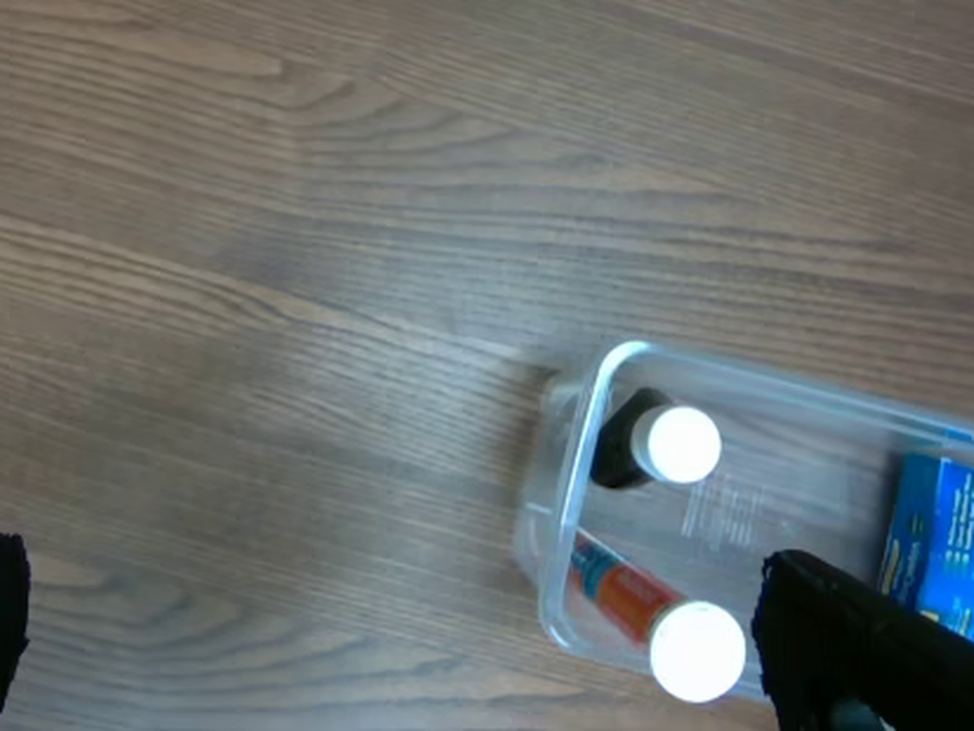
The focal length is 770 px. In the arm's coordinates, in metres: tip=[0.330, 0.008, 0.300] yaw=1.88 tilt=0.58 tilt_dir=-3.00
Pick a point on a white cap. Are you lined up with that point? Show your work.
White cap: pixel (678, 439)
Going straight down, the gripper lands at: (323, 438)
Offset right in the picture ≈ 0.137 m
Offset up in the picture ≈ 0.007 m
Picture right, in the arm's axes = (cos(yaw), sin(yaw)) = (cos(1.88), sin(1.88)) = (-0.304, 0.953)
Picture up, in the arm's axes = (-sin(yaw), cos(yaw)) = (-0.953, -0.304)
Move = offset right · picture right + offset up · picture up = 0.137 · (-0.304, 0.953) + 0.007 · (-0.953, -0.304) = (-0.048, 0.128) m
New position = tip + move = (0.330, 0.008) + (-0.048, 0.128) = (0.282, 0.136) m
Distance to move = √((-0.048)² + 0.128²) = 0.137 m
Lined up (within 0.02 m)? 0.137 ≥ 0.02, so no
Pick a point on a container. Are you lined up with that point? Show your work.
Container: pixel (798, 486)
Going straight down, the gripper lands at: (323, 438)
Offset right in the picture ≈ 0.263 m
Offset up in the picture ≈ -0.026 m
Picture right, in the arm's axes = (cos(yaw), sin(yaw)) = (cos(1.88), sin(1.88)) = (-0.304, 0.953)
Picture up, in the arm's axes = (-sin(yaw), cos(yaw)) = (-0.953, -0.304)
Move = offset right · picture right + offset up · picture up = 0.263 · (-0.304, 0.953) + (-0.026) · (-0.953, -0.304) = (-0.055, 0.259) m
New position = tip + move = (0.330, 0.008) + (-0.055, 0.259) = (0.275, 0.267) m
Distance to move = √((-0.055)² + 0.259²) = 0.265 m
Lined up (within 0.02 m)? 0.265 ≥ 0.02, so no
